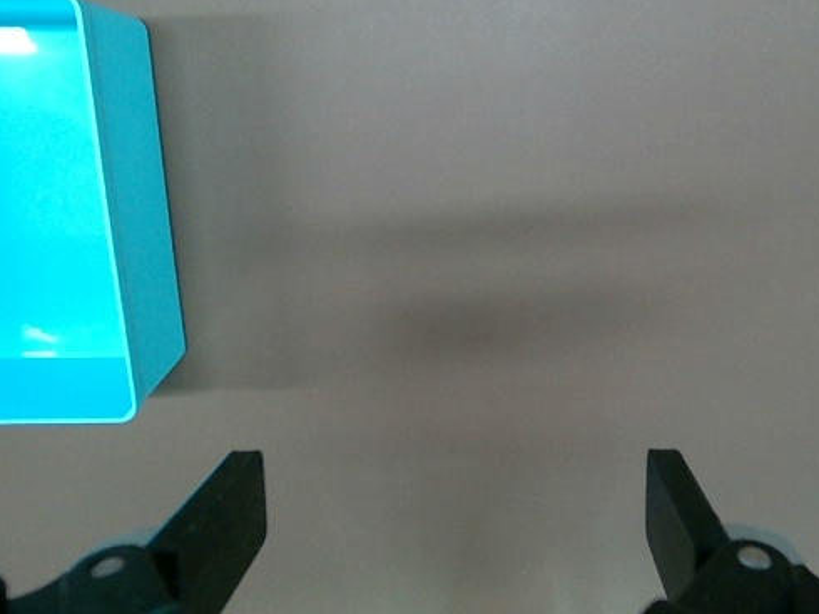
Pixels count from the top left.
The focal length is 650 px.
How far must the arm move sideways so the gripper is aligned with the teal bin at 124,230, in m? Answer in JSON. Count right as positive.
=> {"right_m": -0.273}
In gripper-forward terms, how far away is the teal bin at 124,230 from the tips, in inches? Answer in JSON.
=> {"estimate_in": 12.8}
